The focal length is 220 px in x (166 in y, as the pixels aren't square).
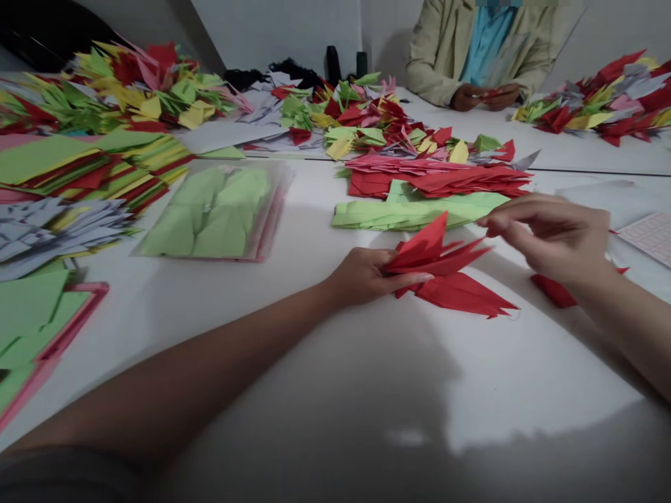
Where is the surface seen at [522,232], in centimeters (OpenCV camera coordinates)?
(14.4, -1.9, 14.7)

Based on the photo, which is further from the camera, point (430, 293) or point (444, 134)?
point (444, 134)

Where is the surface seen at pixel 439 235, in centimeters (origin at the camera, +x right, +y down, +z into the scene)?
(11.1, -2.3, 22.1)

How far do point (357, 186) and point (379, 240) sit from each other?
0.139m

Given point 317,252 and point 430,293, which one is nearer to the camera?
point 430,293

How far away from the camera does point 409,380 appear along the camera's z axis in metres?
0.212

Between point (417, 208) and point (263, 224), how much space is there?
22.2 cm

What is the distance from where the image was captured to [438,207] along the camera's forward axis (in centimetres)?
30.4

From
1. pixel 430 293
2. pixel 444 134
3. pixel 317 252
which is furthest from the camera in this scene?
pixel 444 134

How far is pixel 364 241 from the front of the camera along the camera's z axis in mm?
327

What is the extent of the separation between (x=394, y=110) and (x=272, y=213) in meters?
0.397

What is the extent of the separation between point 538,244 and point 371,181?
0.286 meters

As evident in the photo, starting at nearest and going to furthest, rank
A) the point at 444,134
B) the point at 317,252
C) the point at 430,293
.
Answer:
the point at 430,293, the point at 317,252, the point at 444,134

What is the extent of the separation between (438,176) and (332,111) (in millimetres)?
354

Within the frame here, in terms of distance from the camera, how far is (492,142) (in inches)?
14.79

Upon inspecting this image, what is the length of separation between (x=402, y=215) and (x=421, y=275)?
0.134 m

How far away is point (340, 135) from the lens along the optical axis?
0.430m

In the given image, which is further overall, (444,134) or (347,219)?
(444,134)

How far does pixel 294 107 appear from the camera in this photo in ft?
1.733

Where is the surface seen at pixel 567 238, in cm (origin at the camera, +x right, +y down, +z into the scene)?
(17.8, -1.4, 13.9)

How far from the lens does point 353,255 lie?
9.42 inches

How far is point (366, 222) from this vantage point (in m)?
0.328

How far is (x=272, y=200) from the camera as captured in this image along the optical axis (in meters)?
0.355
